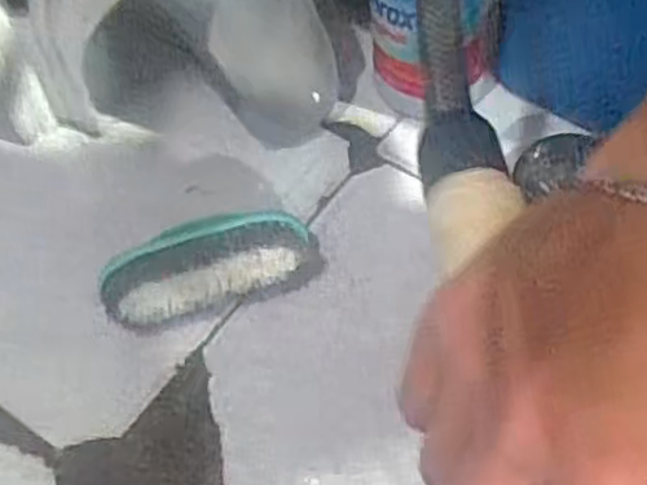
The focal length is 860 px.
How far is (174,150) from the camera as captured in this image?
2.109ft

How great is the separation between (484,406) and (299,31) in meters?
0.419

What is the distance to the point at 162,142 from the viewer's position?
64.1 centimetres

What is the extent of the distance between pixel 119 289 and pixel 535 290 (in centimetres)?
37.3

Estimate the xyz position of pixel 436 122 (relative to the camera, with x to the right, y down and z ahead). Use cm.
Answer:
(8.7, -9.2, 64.6)

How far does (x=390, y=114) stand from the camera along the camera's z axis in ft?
2.107

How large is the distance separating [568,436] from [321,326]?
379 mm

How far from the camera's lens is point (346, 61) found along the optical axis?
0.611 m

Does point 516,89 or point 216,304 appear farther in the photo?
point 516,89

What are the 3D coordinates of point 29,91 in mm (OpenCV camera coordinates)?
(-214, -111, 649)

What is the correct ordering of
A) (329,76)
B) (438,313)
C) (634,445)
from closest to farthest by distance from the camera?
(634,445) → (438,313) → (329,76)

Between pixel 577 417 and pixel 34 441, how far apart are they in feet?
1.430

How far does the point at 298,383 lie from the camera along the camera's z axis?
56.3 centimetres

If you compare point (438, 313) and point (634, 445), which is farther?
point (438, 313)

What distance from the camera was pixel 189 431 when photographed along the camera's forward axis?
0.554 metres

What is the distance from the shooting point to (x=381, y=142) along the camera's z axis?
25.19 inches

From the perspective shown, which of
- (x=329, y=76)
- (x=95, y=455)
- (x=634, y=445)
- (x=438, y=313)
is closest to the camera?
(x=634, y=445)

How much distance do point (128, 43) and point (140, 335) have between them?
0.202 m

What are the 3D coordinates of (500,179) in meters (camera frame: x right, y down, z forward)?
(0.061, -0.022, 0.288)

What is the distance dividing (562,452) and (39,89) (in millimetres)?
542

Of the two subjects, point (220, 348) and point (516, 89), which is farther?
point (516, 89)

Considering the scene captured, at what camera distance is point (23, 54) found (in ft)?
2.051

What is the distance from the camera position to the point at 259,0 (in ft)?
1.846
